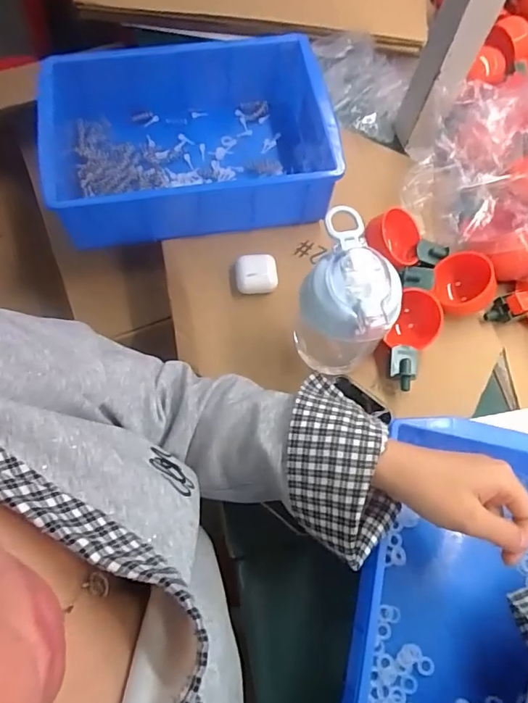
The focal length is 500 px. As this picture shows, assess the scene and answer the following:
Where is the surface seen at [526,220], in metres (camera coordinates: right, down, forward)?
(0.267, -0.133, 0.511)

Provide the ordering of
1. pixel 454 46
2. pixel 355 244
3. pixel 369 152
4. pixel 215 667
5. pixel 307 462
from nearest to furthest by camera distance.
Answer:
1. pixel 215 667
2. pixel 307 462
3. pixel 355 244
4. pixel 454 46
5. pixel 369 152

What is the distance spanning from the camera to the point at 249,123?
626 mm

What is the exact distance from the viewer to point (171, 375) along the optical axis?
1.445ft

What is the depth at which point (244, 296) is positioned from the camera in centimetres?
54.2

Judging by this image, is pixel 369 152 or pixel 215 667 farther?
pixel 369 152

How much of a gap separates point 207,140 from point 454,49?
0.943 ft

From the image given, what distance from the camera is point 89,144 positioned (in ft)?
1.943

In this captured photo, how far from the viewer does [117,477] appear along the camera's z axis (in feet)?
1.022

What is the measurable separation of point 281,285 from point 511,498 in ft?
0.983

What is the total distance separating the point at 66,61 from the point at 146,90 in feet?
0.294

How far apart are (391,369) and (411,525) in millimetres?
147

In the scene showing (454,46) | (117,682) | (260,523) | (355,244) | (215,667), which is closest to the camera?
(117,682)

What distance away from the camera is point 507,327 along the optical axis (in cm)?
54.5

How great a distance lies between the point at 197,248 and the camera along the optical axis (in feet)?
1.850

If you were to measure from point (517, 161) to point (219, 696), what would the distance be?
0.590m

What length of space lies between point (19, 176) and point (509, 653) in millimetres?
894

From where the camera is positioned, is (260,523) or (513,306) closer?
(260,523)

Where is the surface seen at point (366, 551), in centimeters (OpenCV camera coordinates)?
(7.5, 14.6, 36.7)

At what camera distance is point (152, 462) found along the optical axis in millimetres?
352

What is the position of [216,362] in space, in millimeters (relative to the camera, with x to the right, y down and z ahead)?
(-49, 11, 517)

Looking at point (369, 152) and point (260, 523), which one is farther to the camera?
point (369, 152)

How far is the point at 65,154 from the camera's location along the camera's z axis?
581mm
